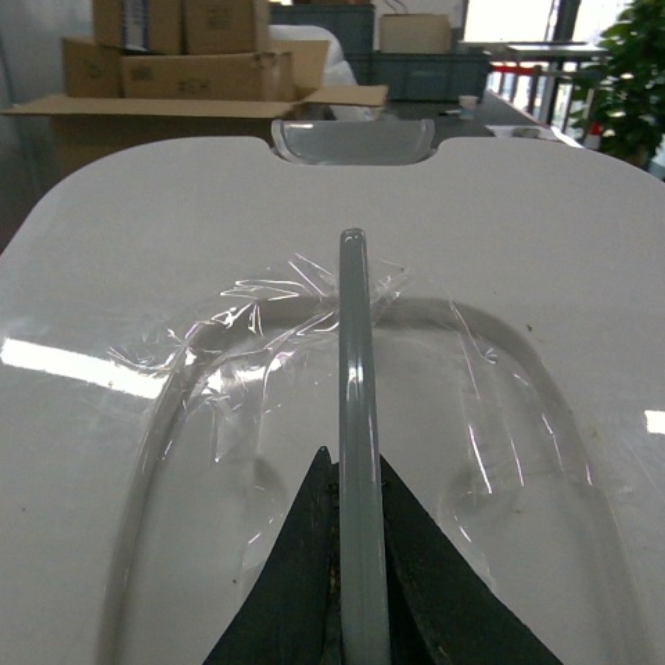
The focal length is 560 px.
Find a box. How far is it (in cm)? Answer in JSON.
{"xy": [245, 76], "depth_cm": 94.4}
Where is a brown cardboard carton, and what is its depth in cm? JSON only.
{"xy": [90, 65], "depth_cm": 99.6}
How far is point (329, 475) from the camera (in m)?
0.084
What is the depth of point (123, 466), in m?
0.122
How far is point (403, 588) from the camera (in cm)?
6.5
